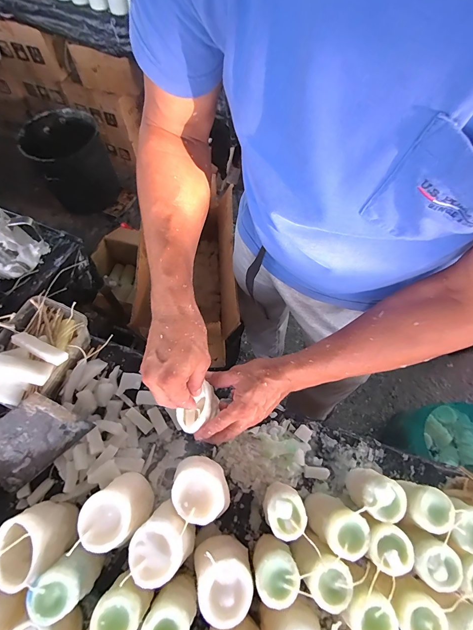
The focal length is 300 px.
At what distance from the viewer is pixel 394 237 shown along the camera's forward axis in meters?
0.27

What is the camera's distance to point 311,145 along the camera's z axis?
0.743 feet

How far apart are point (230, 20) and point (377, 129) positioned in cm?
12.5

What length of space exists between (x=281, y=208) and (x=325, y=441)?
390 millimetres

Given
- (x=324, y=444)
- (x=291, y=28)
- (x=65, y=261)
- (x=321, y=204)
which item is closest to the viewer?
(x=291, y=28)

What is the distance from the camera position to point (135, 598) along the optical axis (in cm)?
33.7

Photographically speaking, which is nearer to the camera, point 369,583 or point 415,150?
point 415,150

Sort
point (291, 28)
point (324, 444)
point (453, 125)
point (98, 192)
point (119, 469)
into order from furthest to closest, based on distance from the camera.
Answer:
point (98, 192) → point (324, 444) → point (119, 469) → point (291, 28) → point (453, 125)

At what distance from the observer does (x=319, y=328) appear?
1.715 ft

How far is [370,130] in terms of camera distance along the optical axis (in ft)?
0.65

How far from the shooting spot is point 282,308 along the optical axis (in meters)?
0.76

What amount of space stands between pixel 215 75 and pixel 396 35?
196 mm

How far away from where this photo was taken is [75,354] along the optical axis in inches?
20.28

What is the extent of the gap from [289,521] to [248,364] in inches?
7.83

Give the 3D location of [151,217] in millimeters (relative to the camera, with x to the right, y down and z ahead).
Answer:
(-102, -118, 367)

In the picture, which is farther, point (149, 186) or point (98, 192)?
point (98, 192)

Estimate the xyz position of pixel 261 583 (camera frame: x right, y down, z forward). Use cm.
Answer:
(2.9, 31.1, 34.6)

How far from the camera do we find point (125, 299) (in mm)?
1288

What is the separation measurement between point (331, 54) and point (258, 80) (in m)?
0.06

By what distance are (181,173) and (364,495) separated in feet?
1.52

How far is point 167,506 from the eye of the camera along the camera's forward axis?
15.48 inches

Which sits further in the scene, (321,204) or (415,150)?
(321,204)

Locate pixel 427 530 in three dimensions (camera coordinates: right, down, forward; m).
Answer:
(0.229, 0.259, 0.357)
